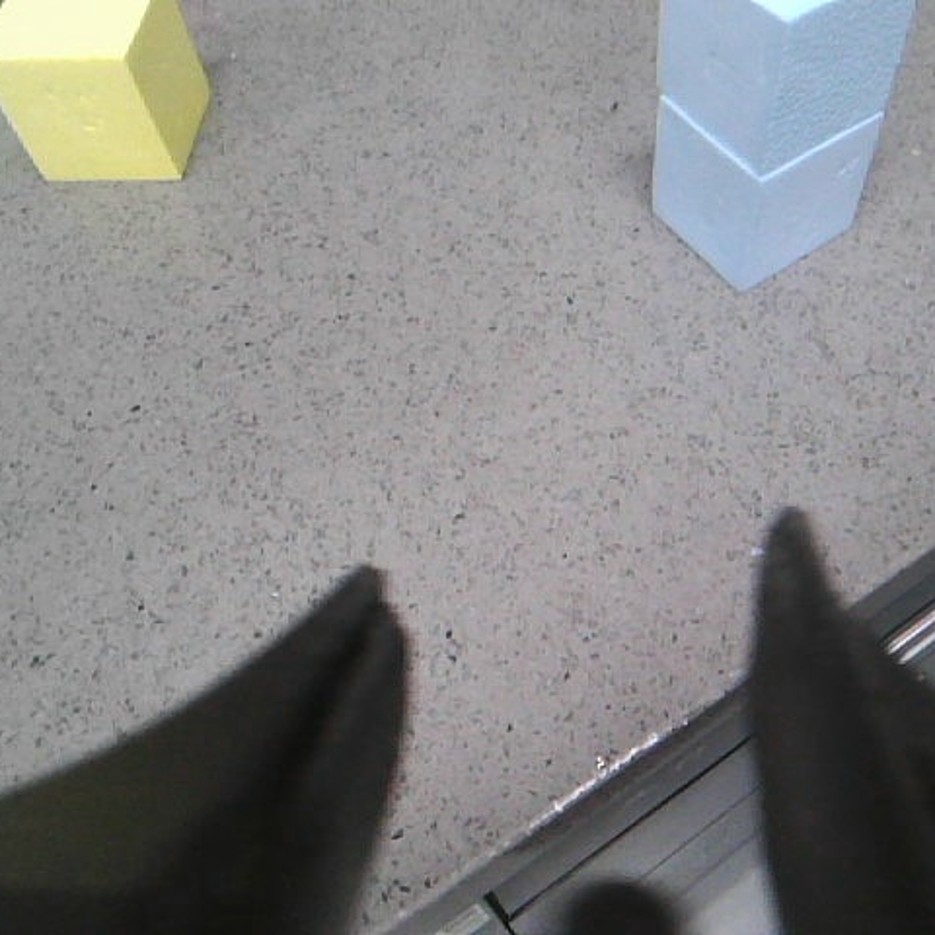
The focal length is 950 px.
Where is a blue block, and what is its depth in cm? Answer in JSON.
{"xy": [752, 223], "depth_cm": 34.8}
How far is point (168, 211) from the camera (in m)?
0.41
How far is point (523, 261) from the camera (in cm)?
39.0
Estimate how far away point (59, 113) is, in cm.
38.8
